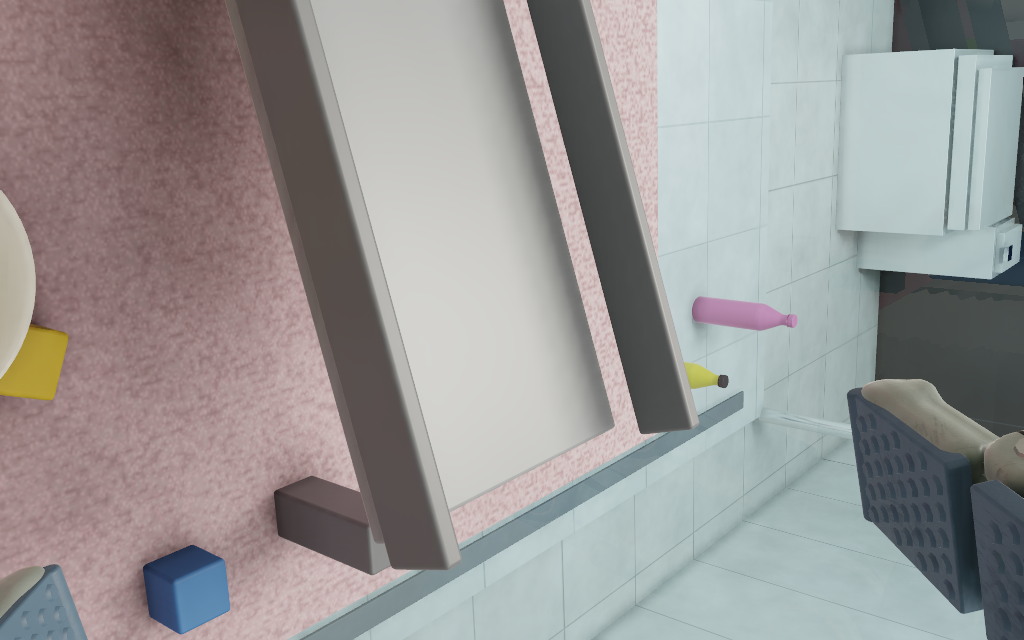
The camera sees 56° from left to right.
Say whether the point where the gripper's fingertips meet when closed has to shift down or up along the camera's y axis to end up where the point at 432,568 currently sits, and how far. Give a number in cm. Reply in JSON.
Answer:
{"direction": "down", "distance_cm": 3.9}

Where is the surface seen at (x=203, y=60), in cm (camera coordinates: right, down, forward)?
(-13.3, -11.2, 41.1)

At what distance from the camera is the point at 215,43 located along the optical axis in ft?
1.360

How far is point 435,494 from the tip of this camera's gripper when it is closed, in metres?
0.127

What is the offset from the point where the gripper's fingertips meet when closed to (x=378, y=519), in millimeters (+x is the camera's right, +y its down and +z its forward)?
(-35, 26, 141)

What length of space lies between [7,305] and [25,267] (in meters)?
0.016

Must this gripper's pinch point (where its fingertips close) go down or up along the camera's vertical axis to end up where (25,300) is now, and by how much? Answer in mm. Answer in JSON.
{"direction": "up", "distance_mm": 45}

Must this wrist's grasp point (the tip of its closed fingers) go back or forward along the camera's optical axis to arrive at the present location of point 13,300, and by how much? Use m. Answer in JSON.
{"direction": "forward", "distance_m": 0.162}

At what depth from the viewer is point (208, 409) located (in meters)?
0.434

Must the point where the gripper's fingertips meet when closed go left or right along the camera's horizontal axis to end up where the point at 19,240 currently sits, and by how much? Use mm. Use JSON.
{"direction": "left", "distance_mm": 159}

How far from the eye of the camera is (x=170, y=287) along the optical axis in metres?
0.412

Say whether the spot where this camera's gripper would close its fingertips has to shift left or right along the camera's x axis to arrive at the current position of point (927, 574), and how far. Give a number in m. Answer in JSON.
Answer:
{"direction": "right", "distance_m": 0.072}

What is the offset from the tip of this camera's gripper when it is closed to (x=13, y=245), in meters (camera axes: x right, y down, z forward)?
(-0.162, -0.064, 0.157)

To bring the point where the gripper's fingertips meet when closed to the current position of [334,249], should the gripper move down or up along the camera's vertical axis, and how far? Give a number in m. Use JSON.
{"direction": "up", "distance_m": 0.060}

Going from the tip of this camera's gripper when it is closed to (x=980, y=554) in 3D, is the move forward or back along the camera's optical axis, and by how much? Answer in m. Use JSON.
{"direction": "back", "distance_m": 0.042}

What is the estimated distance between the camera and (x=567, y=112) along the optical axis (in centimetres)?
41.1

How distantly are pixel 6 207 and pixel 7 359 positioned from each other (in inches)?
2.03

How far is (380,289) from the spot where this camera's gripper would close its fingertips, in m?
0.135

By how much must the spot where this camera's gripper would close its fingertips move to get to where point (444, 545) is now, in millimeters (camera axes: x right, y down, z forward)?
(-13, 31, 125)
